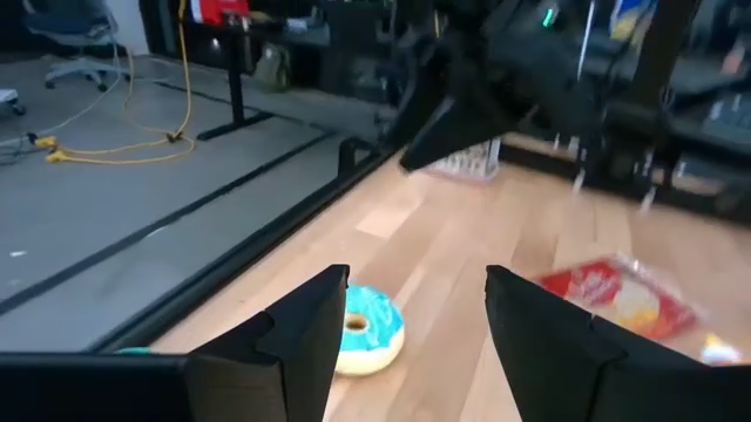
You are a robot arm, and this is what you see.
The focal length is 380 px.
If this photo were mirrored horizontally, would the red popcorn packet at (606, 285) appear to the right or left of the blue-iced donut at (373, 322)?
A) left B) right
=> A
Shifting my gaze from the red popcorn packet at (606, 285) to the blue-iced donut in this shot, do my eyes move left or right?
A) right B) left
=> B
